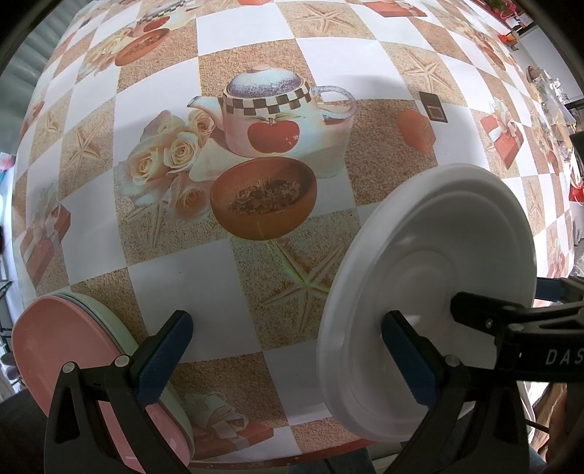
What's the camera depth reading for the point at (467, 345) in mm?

108 mm

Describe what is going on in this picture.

Black gripper fingers are around the rim of a white plate above a table with a checked, printed cloth, with a pink dish at the lower left.

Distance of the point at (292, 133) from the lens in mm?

111 mm

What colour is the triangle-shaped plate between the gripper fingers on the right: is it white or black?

Round

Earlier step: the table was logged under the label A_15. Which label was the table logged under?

A_15

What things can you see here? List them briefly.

White plate, pink dish, patterned tablecloth, black gripper fingers

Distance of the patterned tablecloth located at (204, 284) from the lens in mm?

113 mm

